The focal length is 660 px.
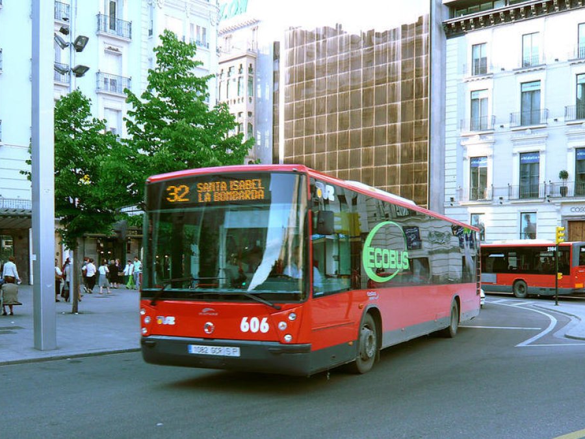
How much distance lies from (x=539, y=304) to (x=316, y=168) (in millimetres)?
31005

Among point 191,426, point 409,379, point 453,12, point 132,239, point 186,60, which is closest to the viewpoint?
point 191,426

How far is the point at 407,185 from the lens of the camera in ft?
168

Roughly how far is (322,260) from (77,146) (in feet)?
43.8

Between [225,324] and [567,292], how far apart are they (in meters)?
27.9

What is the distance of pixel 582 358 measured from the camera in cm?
1126

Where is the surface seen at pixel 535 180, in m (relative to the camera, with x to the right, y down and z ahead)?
(15.62, -2.51, 41.98)

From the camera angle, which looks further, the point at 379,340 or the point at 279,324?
the point at 379,340

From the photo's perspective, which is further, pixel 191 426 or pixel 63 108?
pixel 63 108

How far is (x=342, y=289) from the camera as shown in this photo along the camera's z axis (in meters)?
8.93

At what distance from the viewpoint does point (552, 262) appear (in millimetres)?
32647

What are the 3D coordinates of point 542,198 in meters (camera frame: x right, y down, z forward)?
(15.81, -1.32, 41.25)

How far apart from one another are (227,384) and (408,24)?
46.5 metres

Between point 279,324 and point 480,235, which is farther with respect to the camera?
point 480,235

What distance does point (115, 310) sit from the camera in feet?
70.2

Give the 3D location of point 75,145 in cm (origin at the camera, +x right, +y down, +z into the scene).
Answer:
(-641, -219, 1956)

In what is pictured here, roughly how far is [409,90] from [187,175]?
4465 cm

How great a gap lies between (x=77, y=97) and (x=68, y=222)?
385cm

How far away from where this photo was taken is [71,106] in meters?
20.3

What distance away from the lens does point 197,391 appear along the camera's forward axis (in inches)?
333

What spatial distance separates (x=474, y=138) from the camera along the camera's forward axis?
4481 centimetres

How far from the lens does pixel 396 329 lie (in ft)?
37.1

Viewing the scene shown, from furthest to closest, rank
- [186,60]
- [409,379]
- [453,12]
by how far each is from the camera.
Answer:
1. [453,12]
2. [186,60]
3. [409,379]
